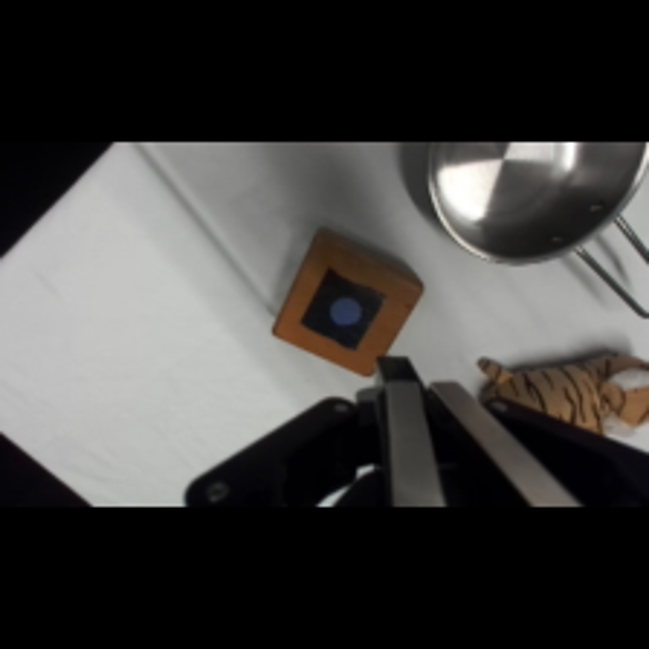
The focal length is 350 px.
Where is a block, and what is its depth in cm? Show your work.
Position in the image: (349, 302)
Opposite edges: (322, 358), (375, 252)
Size in pixels = √((375 − 322)² + (358 − 252)²) = 119 px
Actual size ≈ 9.2 cm
Depth = focal length × actual size ÷ size in pixels = 350 × 9.2 ÷ 119 = 27.1 cm
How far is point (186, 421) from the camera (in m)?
0.35
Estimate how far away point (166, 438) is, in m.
0.36
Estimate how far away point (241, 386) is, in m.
0.34
